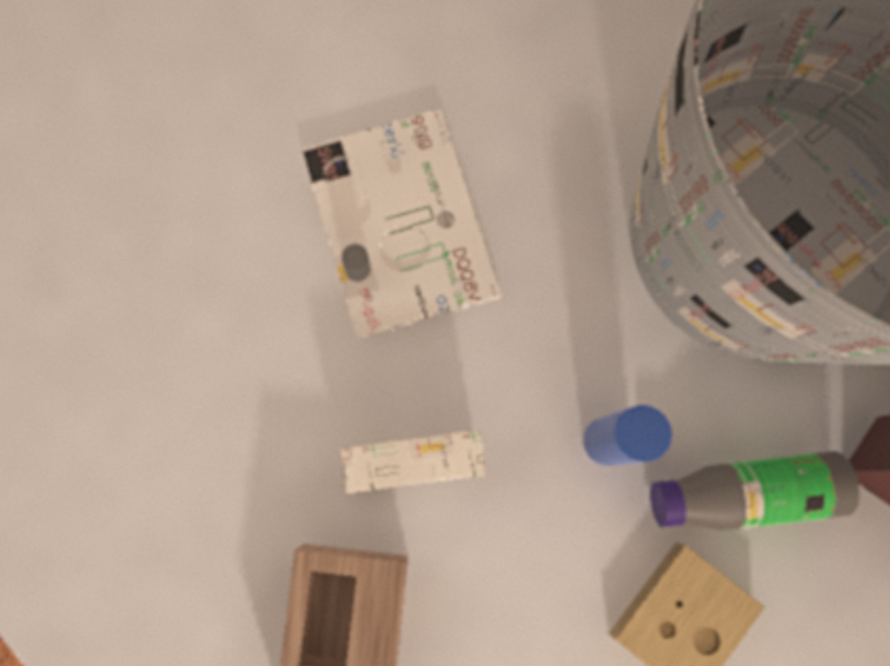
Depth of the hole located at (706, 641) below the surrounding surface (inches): 0.3 inches
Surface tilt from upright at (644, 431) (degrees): 90°
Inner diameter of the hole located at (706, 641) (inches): 0.7 inches
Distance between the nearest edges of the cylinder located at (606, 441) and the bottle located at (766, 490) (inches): 0.8 inches
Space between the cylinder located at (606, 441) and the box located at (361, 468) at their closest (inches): 2.9 inches
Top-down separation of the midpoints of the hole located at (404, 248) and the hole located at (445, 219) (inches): 1.4 inches
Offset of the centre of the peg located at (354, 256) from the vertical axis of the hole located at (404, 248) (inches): 1.5 inches
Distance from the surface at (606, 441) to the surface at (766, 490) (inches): 4.3 inches
